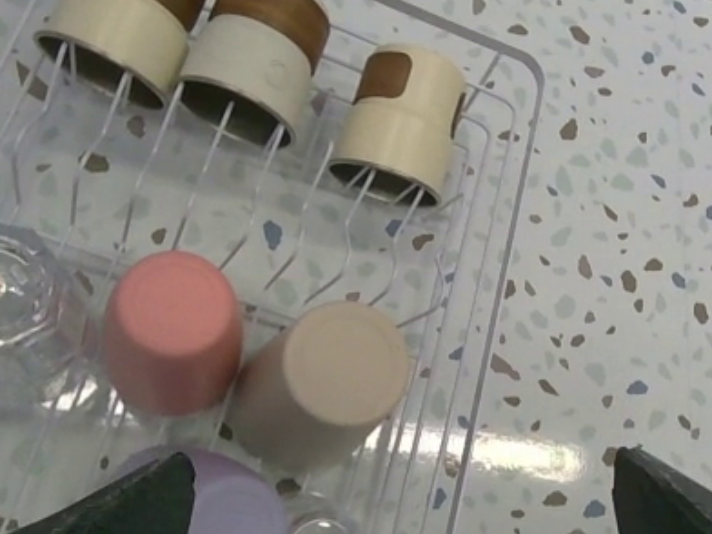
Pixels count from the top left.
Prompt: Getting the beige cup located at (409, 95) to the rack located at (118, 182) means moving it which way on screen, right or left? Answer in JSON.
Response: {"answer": "left"}

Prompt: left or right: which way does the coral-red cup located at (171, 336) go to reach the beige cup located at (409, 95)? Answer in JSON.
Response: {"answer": "right"}

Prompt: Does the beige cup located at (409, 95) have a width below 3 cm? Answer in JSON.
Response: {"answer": false}

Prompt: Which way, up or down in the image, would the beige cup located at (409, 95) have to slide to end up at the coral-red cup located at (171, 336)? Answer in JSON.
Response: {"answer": "down"}

